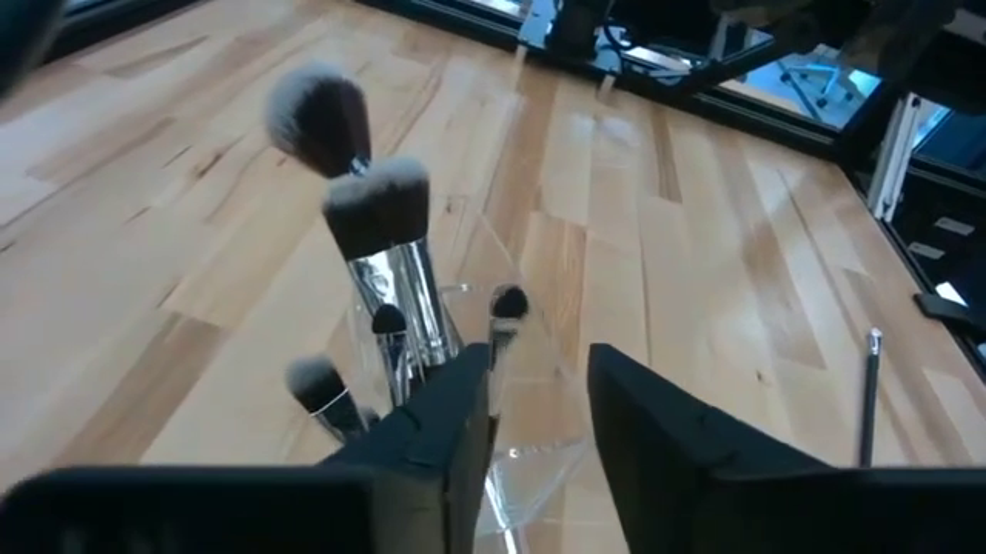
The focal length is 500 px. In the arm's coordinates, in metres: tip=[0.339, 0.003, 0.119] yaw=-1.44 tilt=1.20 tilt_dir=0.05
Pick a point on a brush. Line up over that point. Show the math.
Brush: at (316, 117)
Spot straight below the gripper: below the picture
Offset right in the picture: about -0.077 m
Offset up in the picture: about 0.107 m
Picture right, in the arm's axes = (cos(yaw), sin(yaw)) = (cos(-1.44), sin(-1.44)) = (0.130, -0.991)
Picture up, in the arm's axes = (-sin(yaw), cos(yaw)) = (0.991, 0.130)
Move = offset right * picture right + offset up * picture up = -0.077 * (0.130, -0.991) + 0.107 * (0.991, 0.130) = (0.096, 0.090) m
Goal = tip + move = (0.339, 0.003) + (0.096, 0.090) = (0.435, 0.093) m
Distance to move = sqrt(0.096^2 + 0.090^2) = 0.132 m
Lined up already (within 0.02 m)? 0.132 >= 0.02, so no
